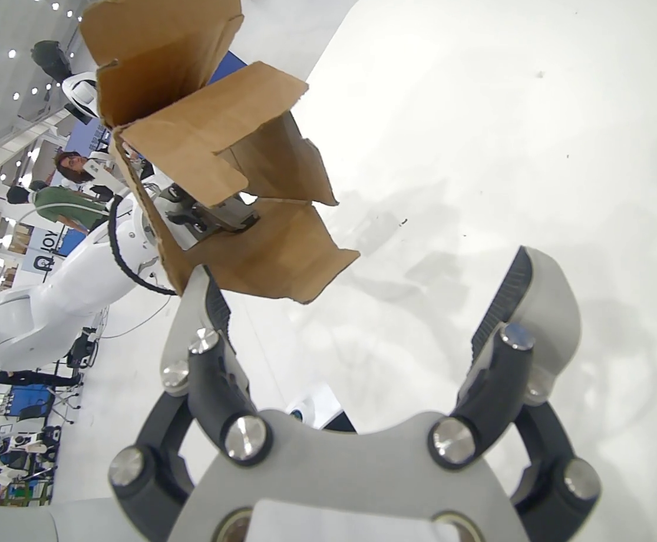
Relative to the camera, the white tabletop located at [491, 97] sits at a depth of 29 cm.
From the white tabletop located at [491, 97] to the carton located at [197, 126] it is 33 cm.
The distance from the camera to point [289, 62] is 256 cm.
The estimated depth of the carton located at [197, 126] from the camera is 11 cm.
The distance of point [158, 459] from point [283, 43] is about 381 cm.
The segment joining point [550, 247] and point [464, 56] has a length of 28 cm.
